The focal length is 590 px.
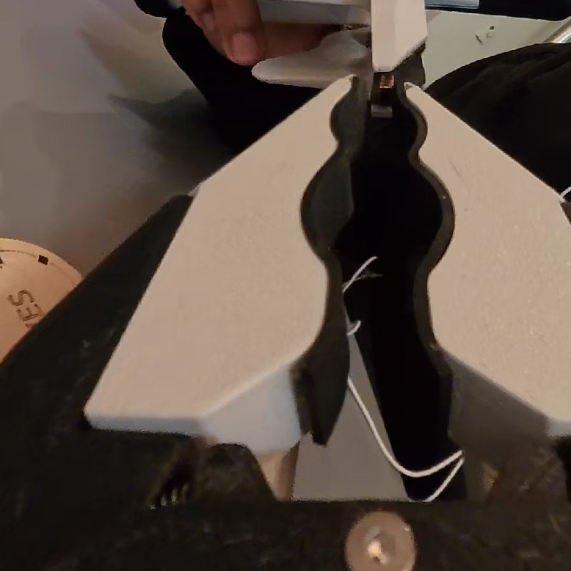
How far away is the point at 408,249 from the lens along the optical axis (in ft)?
1.30

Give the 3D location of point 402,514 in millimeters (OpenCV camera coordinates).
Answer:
(11, 19, 58)

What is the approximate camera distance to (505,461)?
0.07 m

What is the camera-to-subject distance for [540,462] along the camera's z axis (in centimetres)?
6.2

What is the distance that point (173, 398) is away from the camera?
0.07 metres

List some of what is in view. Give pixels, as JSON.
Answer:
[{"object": "thin white thread", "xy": [417, 475]}]

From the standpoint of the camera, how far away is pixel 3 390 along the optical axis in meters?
0.08

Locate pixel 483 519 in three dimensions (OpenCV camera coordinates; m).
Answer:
(0.018, 0.020, 0.056)

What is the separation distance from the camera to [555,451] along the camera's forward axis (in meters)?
0.06

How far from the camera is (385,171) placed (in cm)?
42.2

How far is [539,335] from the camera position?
7.2 centimetres
